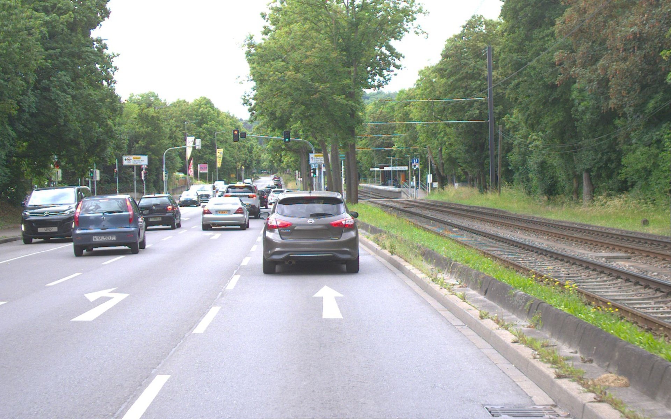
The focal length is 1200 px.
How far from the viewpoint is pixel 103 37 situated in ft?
229

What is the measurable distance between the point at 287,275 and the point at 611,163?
37.9m

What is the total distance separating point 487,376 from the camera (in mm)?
9940

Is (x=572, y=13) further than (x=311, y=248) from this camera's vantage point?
Yes

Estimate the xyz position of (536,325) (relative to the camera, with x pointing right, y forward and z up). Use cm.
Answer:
(203, 1199, -120)

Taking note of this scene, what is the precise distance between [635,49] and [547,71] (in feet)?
44.0

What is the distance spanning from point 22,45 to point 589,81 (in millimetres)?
23348

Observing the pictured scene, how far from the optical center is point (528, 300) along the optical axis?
13.0m

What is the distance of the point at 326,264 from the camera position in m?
21.6

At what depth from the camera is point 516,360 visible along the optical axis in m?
10.8

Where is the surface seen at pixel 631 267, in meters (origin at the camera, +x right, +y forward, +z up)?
(6.00, 24.09, -1.24)

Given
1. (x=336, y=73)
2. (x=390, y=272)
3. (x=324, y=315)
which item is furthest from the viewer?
(x=336, y=73)

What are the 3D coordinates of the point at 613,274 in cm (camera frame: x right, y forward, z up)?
(527, 2252, -130)

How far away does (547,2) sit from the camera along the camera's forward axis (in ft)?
195

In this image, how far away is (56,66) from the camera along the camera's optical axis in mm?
53927

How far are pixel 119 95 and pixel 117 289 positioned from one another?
40486 mm

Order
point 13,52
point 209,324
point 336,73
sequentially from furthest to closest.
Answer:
point 336,73, point 13,52, point 209,324

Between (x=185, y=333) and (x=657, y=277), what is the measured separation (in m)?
11.3

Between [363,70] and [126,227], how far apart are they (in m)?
41.1

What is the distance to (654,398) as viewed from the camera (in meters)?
7.90

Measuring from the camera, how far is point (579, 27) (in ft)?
167

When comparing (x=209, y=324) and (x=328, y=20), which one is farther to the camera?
(x=328, y=20)
